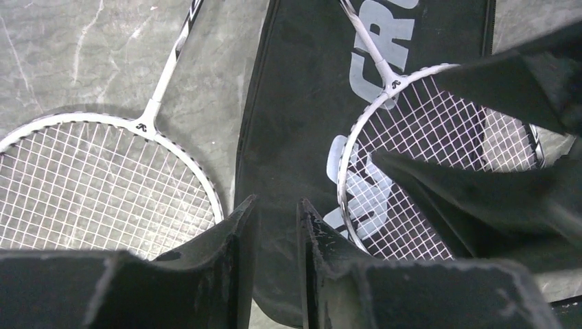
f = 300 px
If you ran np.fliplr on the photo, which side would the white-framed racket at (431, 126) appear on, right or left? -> left
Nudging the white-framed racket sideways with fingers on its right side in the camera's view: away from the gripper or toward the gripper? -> toward the gripper
